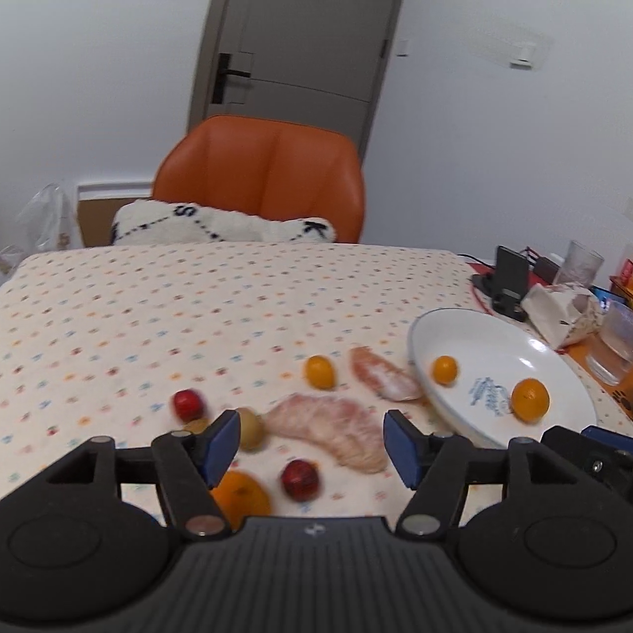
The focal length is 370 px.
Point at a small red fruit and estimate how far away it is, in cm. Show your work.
Position in the image: (299, 476)
Edges: (282, 485), (319, 476)
Size in the image = √((319 − 282)² + (485 − 476)²) = 38 px
Real size ≈ 2.2 cm
Distance = focal length × real size ÷ size in the image = 370 × 2.2 ÷ 38 = 21.4 cm
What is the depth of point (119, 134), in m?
1.25
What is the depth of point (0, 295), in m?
0.29
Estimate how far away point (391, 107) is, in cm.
149.1
